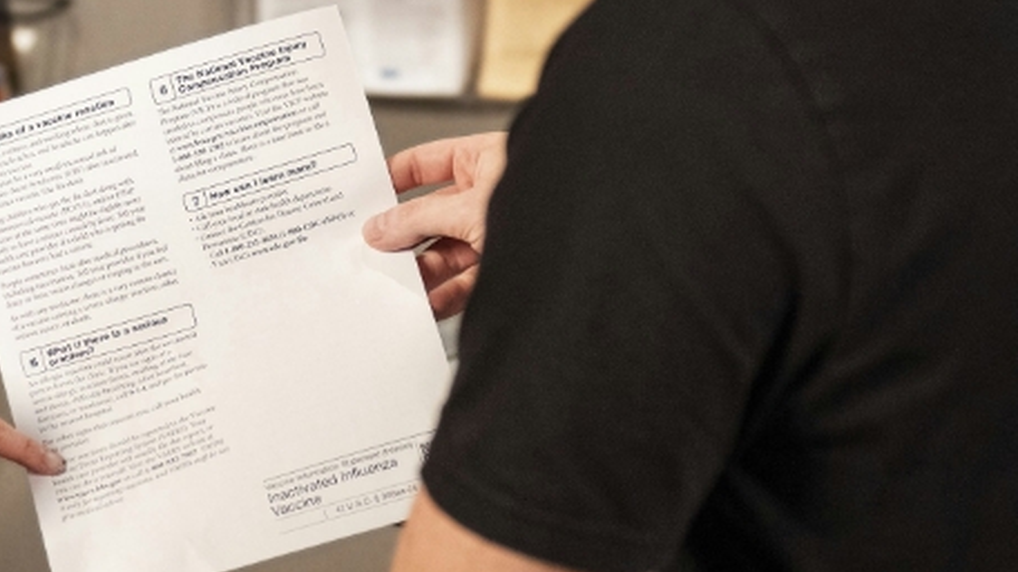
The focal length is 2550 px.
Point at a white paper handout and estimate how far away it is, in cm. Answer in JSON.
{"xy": [202, 304], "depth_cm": 134.9}
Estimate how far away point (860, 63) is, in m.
1.000
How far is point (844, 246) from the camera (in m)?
1.000
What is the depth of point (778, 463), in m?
1.066
